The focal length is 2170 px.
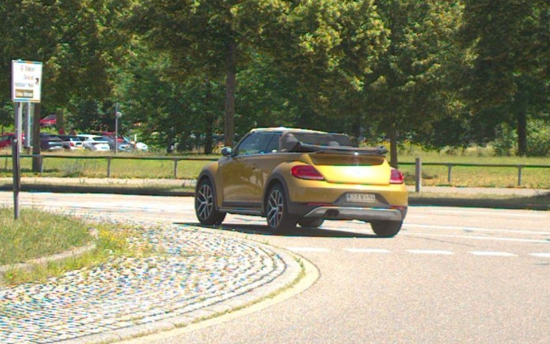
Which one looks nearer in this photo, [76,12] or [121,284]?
[121,284]

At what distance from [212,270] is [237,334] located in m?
4.77

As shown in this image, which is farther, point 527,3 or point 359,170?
point 527,3

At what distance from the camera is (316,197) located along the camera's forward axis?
28.2 m

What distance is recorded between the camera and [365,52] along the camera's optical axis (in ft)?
191

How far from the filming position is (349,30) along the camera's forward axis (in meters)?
56.5

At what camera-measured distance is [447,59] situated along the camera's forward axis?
6275cm

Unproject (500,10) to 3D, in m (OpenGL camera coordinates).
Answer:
(5.39, 3.83, -51.80)

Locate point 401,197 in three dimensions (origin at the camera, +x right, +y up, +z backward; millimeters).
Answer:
(1653, -337, -28338)

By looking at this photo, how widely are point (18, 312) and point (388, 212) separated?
13.8 metres

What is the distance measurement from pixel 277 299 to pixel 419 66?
45.8 m

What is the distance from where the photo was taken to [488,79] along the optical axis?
53.3 meters

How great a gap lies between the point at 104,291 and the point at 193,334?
223 centimetres

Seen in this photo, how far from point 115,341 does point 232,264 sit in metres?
6.82

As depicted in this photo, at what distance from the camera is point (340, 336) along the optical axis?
14.8 metres

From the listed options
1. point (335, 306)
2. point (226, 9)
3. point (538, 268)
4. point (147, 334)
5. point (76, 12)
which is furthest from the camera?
point (76, 12)

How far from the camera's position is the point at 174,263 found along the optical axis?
19908 mm

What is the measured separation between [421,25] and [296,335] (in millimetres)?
49717

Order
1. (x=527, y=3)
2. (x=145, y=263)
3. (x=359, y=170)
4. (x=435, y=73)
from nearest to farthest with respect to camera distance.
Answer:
1. (x=145, y=263)
2. (x=359, y=170)
3. (x=527, y=3)
4. (x=435, y=73)

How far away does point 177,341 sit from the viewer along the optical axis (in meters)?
14.1

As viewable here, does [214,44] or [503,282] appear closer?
[503,282]

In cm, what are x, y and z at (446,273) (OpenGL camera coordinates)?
(167, -99, -2121)

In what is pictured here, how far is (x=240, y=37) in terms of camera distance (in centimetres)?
5807
